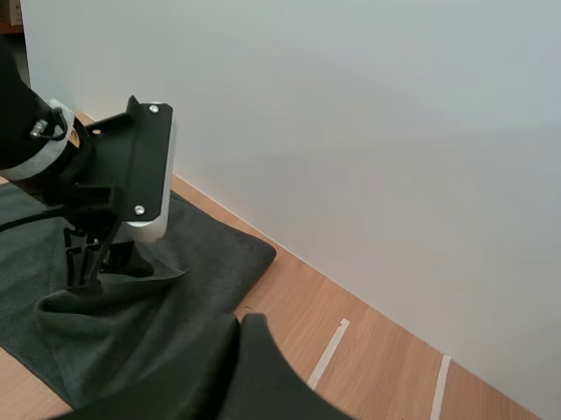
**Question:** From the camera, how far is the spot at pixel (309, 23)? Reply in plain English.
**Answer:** The spot at pixel (309, 23) lies at roughly 48.0 centimetres from the camera.

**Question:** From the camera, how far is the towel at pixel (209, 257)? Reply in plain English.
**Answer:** The towel at pixel (209, 257) lies at roughly 59.0 centimetres from the camera.

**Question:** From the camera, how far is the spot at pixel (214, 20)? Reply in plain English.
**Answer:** The spot at pixel (214, 20) lies at roughly 54.3 centimetres from the camera.

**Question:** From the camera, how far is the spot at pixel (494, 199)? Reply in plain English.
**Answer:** The spot at pixel (494, 199) lies at roughly 46.3 centimetres from the camera.

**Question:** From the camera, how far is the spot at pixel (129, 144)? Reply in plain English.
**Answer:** The spot at pixel (129, 144) lies at roughly 29.8 centimetres from the camera.

